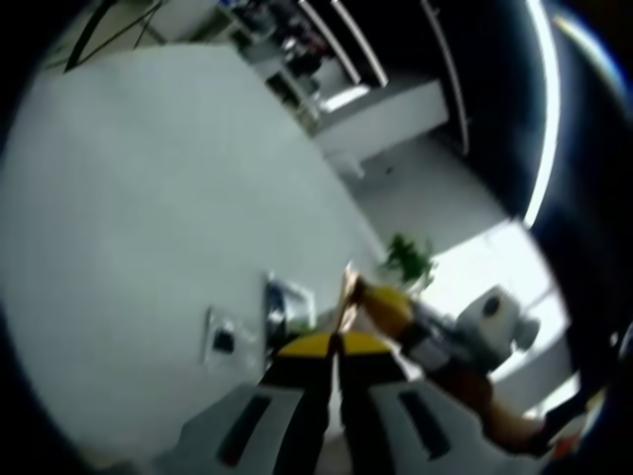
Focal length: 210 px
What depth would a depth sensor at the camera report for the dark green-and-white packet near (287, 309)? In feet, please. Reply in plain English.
The depth is 0.9 ft.
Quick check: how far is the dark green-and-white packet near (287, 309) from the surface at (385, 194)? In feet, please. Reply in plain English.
Somewhere around 10.8 ft.
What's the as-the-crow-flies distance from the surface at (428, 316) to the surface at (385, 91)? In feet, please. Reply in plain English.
The distance is about 10.7 ft.
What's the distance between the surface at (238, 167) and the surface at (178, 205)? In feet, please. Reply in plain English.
Just about 0.5 ft.
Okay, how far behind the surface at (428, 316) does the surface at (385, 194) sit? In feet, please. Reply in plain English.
10.2 ft more distance.
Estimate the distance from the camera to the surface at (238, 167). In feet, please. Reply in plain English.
About 1.1 ft.
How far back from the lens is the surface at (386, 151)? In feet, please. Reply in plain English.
Roughly 12.1 ft from the viewpoint.
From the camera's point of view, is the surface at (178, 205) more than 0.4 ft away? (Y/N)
Y.
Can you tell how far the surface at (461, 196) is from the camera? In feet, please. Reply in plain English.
About 8.5 ft from the camera.
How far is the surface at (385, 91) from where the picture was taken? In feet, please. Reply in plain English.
Depth: 8.1 ft.
